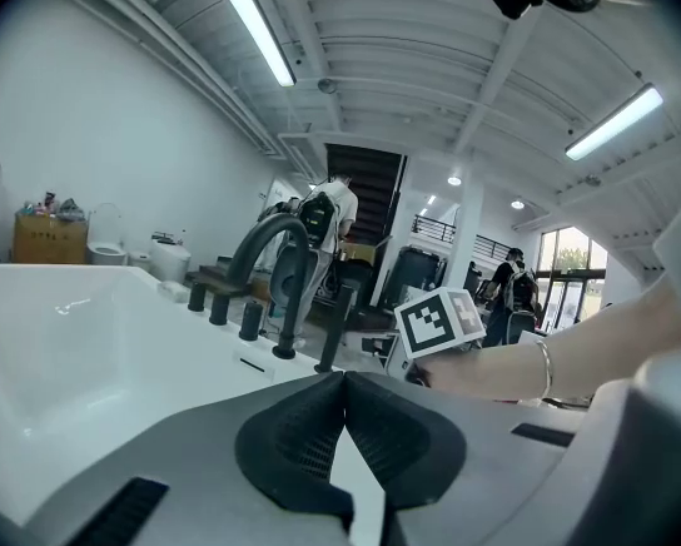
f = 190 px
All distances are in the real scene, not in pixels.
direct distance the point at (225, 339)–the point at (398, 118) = 364 centimeters
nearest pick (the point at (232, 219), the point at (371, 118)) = the point at (371, 118)
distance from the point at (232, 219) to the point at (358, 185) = 299 centimeters
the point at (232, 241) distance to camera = 403 centimeters
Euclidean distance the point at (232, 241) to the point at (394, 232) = 357 centimeters
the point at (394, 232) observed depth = 339 centimeters
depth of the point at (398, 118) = 253 centimeters
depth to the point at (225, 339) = 47 centimeters
